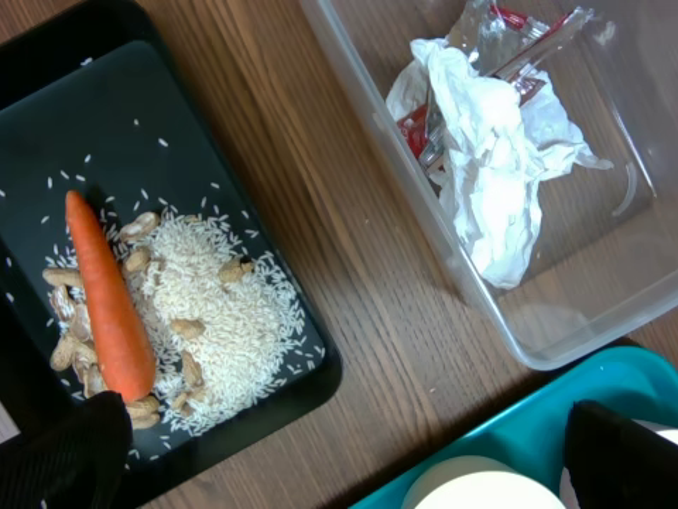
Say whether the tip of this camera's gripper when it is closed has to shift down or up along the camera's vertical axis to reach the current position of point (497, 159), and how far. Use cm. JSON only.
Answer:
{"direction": "up", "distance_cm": 8.6}

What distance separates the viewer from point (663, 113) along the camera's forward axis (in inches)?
11.28

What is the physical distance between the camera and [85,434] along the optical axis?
0.08m

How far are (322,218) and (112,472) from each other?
23.4 centimetres

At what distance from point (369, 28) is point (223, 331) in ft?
0.73

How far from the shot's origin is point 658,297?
227 mm

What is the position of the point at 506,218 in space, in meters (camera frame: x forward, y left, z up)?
(0.280, -0.103, 0.022)

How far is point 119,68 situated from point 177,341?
7.10 inches

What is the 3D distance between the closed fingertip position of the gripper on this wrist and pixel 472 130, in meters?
0.18

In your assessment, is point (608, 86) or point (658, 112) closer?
point (658, 112)

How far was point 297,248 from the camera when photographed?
311 mm

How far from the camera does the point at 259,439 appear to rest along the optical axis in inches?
11.66

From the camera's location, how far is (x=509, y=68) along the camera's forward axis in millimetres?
288

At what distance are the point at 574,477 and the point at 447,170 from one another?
19.8cm

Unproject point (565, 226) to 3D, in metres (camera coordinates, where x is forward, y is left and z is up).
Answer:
(0.320, -0.160, 0.019)

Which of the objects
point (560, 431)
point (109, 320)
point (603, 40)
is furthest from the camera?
point (560, 431)

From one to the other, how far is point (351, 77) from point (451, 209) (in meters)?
0.10

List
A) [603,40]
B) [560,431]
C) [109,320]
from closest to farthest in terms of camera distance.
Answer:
[109,320], [603,40], [560,431]

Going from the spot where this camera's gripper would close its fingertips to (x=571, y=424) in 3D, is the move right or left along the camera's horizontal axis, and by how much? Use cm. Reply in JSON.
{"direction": "right", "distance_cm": 4.7}

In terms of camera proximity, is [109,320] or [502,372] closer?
[109,320]

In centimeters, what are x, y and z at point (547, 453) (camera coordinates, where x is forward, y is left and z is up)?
(32.8, -15.2, -14.5)

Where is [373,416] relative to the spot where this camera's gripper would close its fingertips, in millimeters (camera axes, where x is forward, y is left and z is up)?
(227, -23, -80)

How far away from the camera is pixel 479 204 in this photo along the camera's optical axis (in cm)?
26.9

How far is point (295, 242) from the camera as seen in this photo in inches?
12.25

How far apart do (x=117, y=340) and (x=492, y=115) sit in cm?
25.2

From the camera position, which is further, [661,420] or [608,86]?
[661,420]

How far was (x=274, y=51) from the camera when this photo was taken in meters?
0.30
